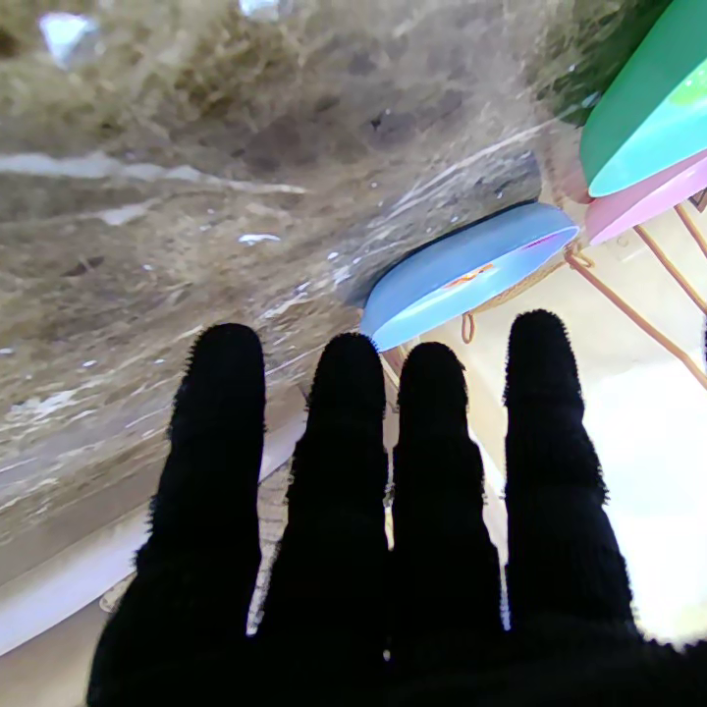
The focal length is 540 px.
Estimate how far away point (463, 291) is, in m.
0.34
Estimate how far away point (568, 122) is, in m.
0.20
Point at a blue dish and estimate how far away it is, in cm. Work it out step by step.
Location: (463, 270)
Opposite edges: (359, 322), (569, 217)
Size in pixels = √((569 - 359)² + (322 - 217)²) = 235 px
Actual size ≈ 12.0 cm
Distance from the camera = focal length × actual size / size in pixels = 540 × 12.0 / 235 = 27.6 cm
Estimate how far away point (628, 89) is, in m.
0.17
